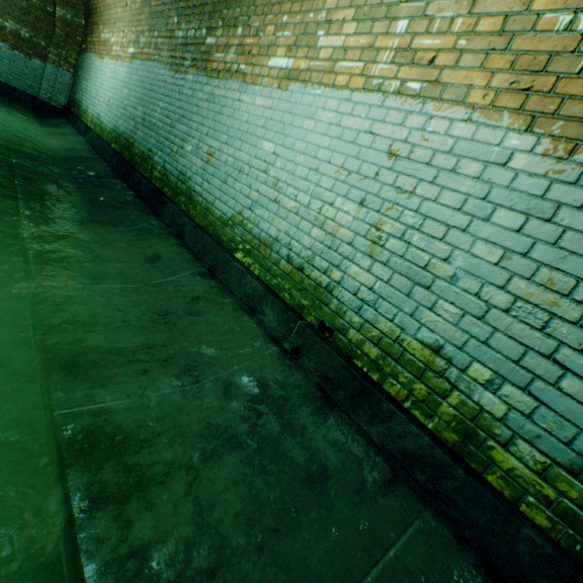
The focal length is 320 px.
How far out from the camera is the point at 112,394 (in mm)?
1755

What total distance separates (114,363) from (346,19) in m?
2.99

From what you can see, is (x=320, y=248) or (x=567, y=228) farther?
(x=320, y=248)

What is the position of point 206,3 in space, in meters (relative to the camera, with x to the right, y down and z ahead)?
(-1.09, -3.70, 4.00)

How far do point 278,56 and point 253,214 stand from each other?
152cm

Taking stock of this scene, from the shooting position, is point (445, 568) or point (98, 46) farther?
point (98, 46)

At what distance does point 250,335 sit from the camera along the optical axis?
244cm

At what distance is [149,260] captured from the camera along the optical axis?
126 inches

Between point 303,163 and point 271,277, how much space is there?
992 mm

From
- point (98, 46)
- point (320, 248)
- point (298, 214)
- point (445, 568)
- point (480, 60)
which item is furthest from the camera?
point (98, 46)

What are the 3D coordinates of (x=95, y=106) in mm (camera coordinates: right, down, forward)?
(-4682, -4417, 7507)

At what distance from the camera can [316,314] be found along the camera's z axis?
2.41 meters

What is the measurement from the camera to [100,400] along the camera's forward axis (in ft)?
5.54

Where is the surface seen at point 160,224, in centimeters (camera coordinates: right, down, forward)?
(-158, -82, 386)

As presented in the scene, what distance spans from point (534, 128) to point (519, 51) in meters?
0.44

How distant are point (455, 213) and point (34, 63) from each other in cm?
1302

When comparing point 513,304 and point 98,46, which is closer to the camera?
point 513,304

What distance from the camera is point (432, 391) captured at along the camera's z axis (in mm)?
1813

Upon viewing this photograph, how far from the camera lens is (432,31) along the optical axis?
197 centimetres

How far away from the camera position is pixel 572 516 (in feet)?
4.59

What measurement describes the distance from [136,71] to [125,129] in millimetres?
1078

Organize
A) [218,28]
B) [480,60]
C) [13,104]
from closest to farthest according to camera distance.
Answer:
[480,60], [218,28], [13,104]

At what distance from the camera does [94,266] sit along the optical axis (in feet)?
9.35
